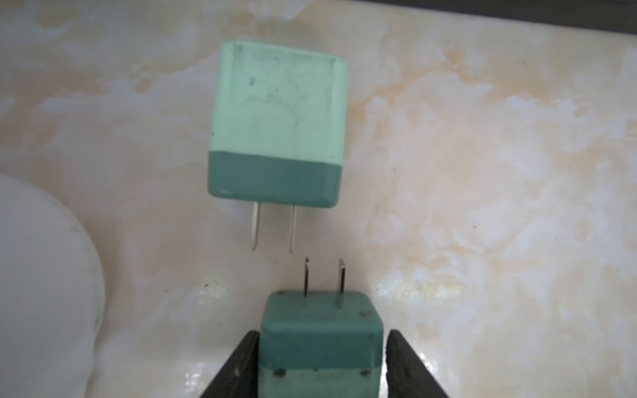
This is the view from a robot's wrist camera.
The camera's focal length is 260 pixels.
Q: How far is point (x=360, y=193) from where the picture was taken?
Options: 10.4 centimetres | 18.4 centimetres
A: 10.4 centimetres
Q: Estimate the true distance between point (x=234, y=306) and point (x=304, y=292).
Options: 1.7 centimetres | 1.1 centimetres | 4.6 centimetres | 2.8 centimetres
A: 2.8 centimetres
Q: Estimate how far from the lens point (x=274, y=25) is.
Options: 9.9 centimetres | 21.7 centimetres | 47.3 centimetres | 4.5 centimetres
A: 9.9 centimetres
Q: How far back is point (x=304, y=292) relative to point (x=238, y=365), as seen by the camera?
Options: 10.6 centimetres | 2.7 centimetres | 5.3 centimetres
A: 2.7 centimetres
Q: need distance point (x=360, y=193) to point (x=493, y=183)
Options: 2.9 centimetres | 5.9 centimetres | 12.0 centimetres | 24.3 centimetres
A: 5.9 centimetres
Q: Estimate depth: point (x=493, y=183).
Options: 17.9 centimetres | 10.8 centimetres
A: 10.8 centimetres
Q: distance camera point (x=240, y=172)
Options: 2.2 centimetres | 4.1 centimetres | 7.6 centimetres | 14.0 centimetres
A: 7.6 centimetres
